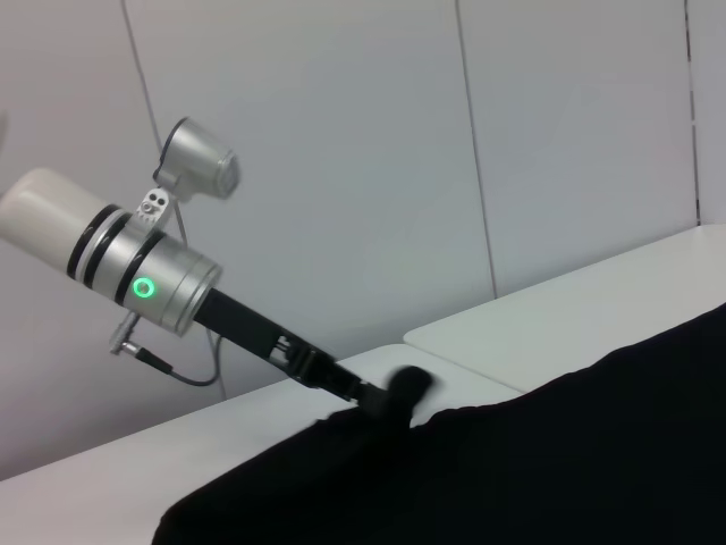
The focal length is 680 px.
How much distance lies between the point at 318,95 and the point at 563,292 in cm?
41.6

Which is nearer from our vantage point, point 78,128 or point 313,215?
point 78,128

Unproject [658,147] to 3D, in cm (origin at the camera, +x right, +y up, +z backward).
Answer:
(44.8, 19.8, -107.6)

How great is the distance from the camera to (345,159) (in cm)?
85.1

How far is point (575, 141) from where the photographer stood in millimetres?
999

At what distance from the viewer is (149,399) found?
0.807 meters

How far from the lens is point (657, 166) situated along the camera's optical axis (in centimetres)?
108.4

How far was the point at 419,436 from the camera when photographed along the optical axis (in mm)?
585

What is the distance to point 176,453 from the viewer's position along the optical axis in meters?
0.668

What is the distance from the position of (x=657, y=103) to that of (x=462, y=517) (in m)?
0.816

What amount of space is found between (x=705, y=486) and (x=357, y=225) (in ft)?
1.708

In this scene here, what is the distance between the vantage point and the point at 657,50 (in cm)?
103.3

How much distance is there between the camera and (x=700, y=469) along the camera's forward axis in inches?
18.85

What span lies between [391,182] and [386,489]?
0.462 m

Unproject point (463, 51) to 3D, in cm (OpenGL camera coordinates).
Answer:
(12.1, 28.7, -89.0)

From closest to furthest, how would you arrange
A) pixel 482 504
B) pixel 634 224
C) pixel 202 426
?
pixel 482 504 < pixel 202 426 < pixel 634 224

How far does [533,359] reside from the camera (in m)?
0.730

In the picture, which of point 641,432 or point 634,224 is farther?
point 634,224

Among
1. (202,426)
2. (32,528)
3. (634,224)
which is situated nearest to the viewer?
(32,528)

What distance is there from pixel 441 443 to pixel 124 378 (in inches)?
16.00

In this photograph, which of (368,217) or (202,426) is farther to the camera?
(368,217)

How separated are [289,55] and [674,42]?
0.612m

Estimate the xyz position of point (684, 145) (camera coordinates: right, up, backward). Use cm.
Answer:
(49.9, 20.4, -110.1)
